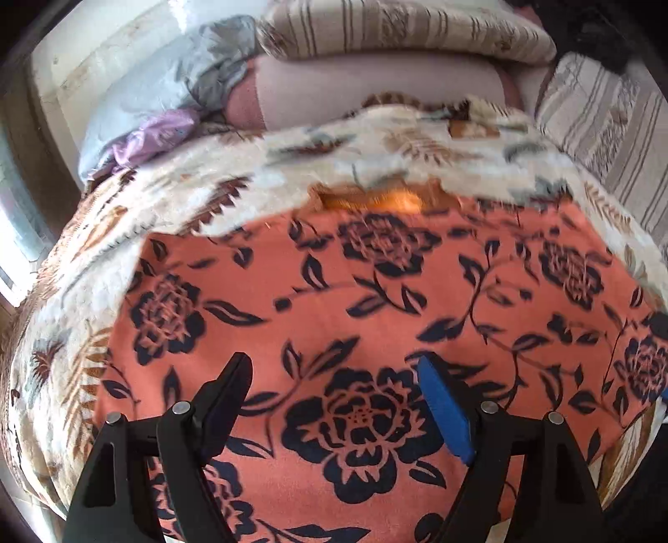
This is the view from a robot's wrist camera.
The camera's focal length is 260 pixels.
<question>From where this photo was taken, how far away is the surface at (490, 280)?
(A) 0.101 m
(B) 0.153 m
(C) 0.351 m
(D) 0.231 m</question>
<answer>B</answer>
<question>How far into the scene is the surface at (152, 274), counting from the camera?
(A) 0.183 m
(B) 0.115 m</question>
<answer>A</answer>
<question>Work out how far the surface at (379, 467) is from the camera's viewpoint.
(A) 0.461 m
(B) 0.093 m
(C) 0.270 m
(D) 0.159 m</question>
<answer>B</answer>
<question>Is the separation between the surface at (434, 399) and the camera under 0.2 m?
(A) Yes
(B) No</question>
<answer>A</answer>
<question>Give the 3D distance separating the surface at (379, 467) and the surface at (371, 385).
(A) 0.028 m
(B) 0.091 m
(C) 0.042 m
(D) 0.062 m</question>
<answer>C</answer>
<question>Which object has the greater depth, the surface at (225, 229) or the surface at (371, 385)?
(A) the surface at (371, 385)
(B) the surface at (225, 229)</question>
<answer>B</answer>
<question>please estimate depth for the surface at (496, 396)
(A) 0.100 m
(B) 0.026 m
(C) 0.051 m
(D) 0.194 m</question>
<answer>A</answer>
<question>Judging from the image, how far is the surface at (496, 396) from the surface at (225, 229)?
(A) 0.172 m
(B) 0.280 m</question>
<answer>B</answer>
